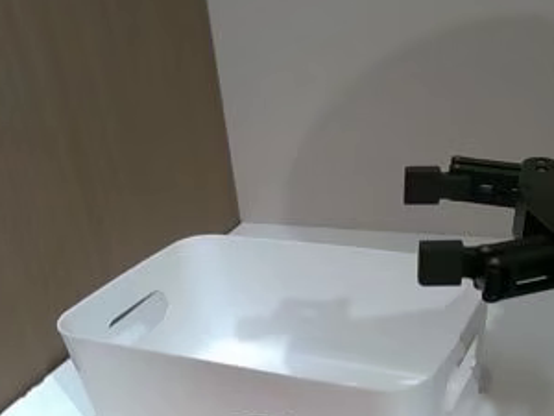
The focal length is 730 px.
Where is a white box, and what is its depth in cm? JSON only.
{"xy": [322, 337], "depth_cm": 68.5}
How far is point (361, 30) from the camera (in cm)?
85.9
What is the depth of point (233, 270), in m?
0.684
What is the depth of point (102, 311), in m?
0.586
